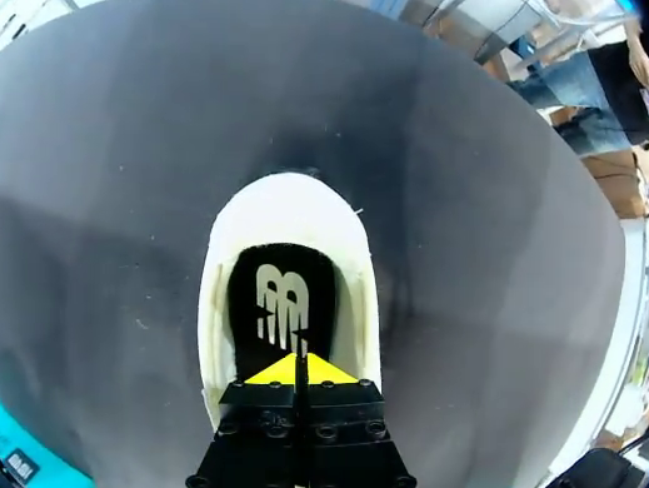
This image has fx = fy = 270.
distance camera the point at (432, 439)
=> I'd estimate 20.9 cm.
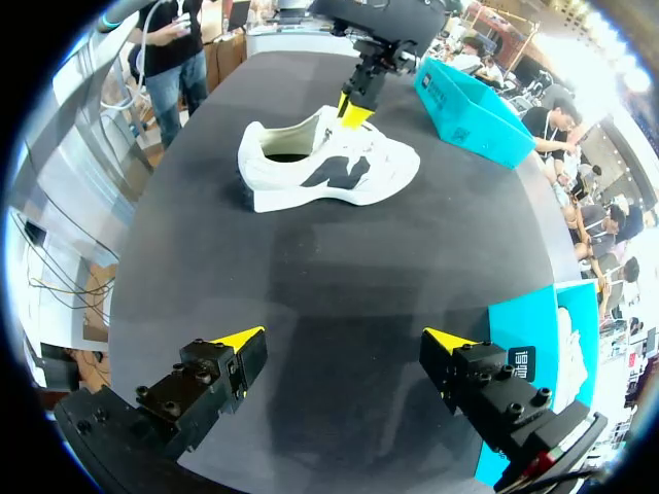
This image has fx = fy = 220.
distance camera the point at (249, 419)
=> I'd estimate 19.3 cm.
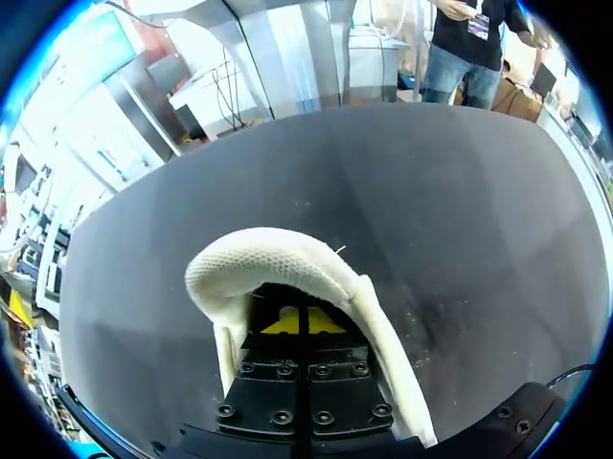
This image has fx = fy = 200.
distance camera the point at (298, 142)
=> I'd estimate 24.5 cm.
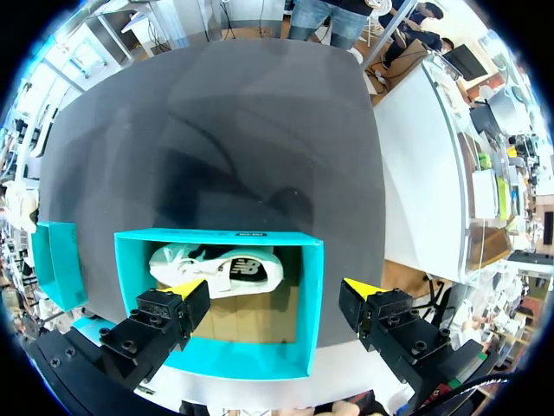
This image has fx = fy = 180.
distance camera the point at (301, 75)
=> I'd estimate 41.9 cm.
